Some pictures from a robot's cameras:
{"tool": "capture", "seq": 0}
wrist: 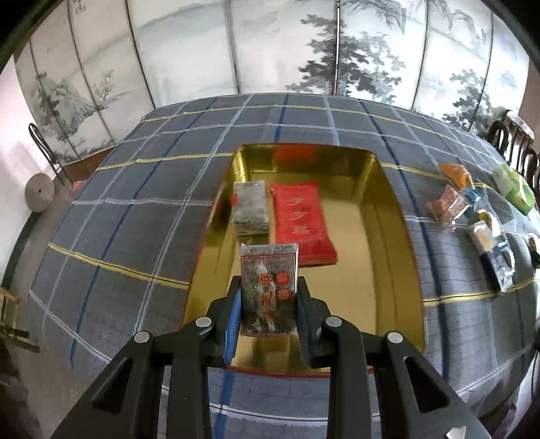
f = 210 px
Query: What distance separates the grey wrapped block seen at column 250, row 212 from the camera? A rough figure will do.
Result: 0.20 m
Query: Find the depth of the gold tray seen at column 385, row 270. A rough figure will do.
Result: 0.19 m
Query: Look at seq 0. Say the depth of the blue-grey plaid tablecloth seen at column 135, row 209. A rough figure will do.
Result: 0.26 m
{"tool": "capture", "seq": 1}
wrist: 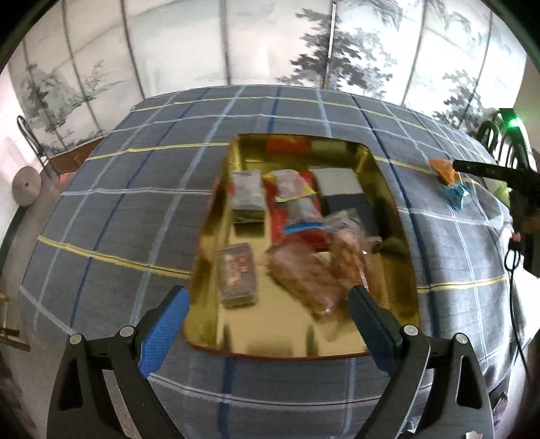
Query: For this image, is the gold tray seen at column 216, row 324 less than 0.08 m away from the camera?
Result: No
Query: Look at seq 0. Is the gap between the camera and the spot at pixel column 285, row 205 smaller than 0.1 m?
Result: No
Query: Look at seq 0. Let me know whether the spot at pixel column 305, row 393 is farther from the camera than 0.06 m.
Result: Yes
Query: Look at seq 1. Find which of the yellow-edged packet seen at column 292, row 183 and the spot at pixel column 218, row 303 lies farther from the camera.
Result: The yellow-edged packet seen at column 292, row 183
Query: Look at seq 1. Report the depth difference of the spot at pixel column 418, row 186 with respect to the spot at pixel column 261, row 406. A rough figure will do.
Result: 0.14 m
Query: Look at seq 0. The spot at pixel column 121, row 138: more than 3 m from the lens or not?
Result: No
